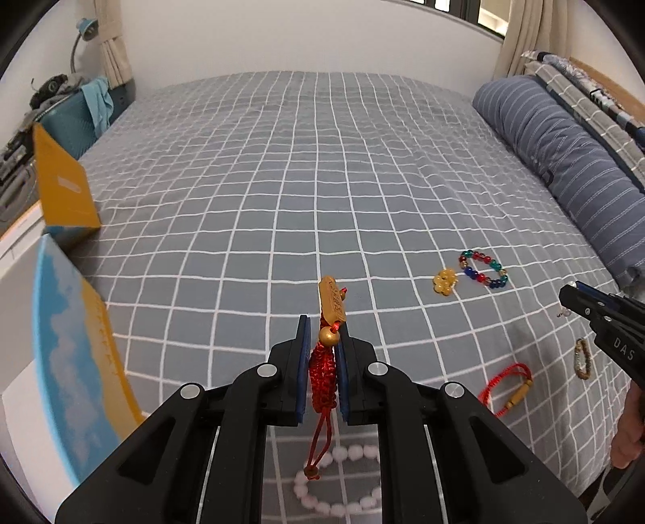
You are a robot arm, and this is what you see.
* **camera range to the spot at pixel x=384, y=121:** 576 millimeters
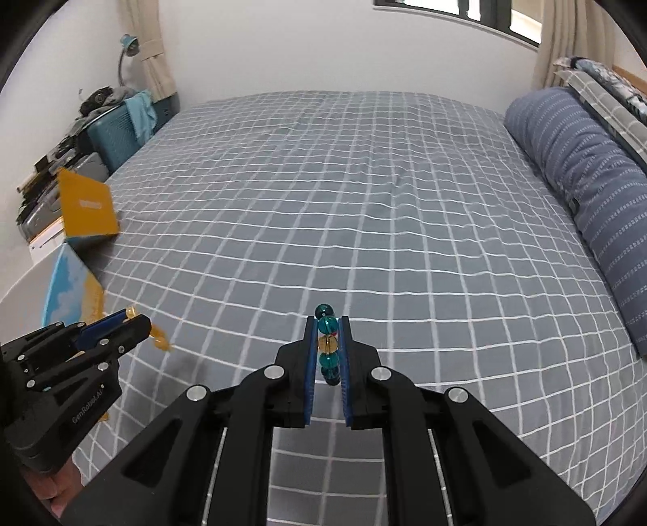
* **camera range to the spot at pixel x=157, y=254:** 348 millimeters
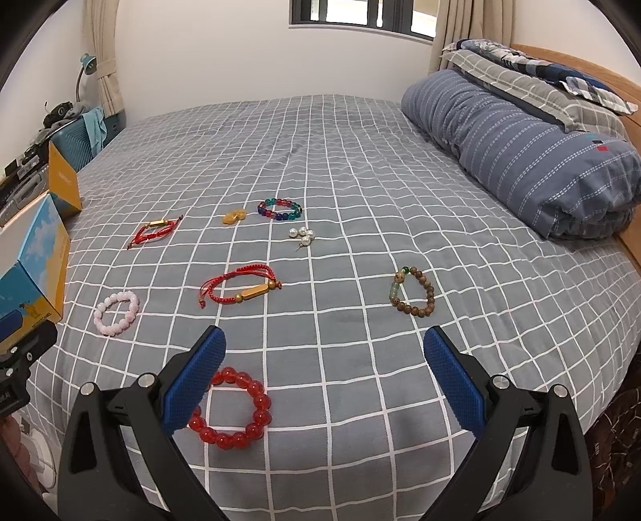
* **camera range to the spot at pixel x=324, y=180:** 460 millimeters
